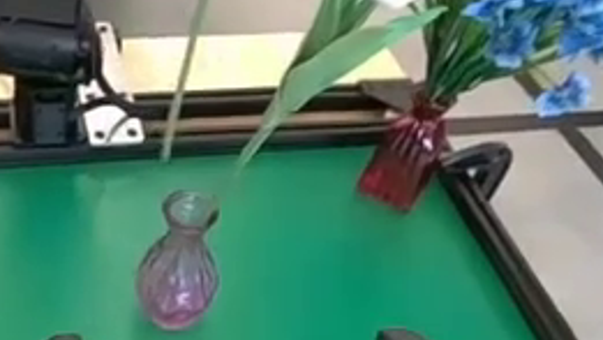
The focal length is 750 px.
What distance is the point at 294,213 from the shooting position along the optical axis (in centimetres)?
68.0

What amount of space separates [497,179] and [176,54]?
34.5 centimetres

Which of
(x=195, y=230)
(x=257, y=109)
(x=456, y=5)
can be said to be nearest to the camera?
(x=195, y=230)

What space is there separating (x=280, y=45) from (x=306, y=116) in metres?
0.130

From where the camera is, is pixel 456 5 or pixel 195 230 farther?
pixel 456 5

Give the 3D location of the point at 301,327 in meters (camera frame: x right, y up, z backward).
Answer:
(-0.002, -0.122, -0.591)

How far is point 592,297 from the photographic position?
1906 millimetres

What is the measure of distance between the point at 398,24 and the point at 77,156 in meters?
0.337

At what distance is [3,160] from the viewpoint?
628 mm

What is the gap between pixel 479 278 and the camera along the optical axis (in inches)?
26.62

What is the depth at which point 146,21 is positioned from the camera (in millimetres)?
2303

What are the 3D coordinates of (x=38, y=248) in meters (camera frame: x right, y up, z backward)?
(-0.212, -0.062, -0.580)

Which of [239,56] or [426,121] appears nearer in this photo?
[426,121]

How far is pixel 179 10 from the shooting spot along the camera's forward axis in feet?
7.823

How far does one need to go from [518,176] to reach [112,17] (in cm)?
124.5

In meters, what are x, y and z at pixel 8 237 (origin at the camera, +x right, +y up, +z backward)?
(-0.238, -0.053, -0.580)

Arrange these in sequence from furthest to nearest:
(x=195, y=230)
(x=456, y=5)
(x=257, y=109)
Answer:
1. (x=257, y=109)
2. (x=456, y=5)
3. (x=195, y=230)

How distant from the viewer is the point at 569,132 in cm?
237.7

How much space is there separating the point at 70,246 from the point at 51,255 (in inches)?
0.73

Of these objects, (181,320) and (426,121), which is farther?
(426,121)

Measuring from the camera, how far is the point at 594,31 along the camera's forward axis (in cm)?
51.9

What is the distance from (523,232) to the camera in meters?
2.012

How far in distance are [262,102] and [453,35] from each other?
0.217 meters
